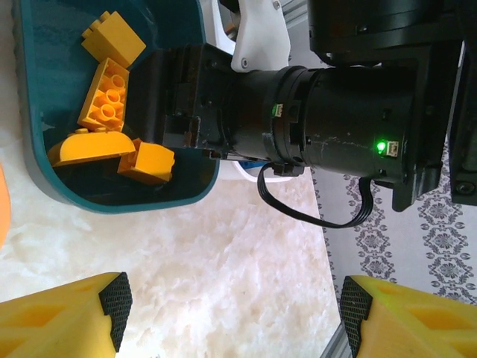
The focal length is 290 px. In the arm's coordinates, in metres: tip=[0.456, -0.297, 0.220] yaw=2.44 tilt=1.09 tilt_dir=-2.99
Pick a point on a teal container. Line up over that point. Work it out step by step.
Teal container: at (55, 68)
Spot straight below the gripper: (23, 272)
Offset right in the image ≈ -0.008 m (measured in the arm's xy plane; from this camera angle, the point appears right of the landing spot)
Offset up in the image ≈ 0.166 m
Image right, in the arm's axes = (cos(yaw), sin(yaw)) = (cos(2.44), sin(2.44)) = (-0.764, 0.645)
Image up, in the arm's axes = (-sin(yaw), cos(yaw)) = (-0.645, -0.764)
Move = offset right * image right + offset up * image up = -0.008 * (-0.764, 0.645) + 0.166 * (-0.645, -0.764) = (-0.101, -0.132) m
Goal = tip + move = (0.456, -0.297) + (-0.101, -0.132) = (0.355, -0.429) m
Distance to move = sqrt((-0.101)^2 + (-0.132)^2) = 0.166 m
Lined up to begin with (within 0.02 m)? 0.166 >= 0.02, so no
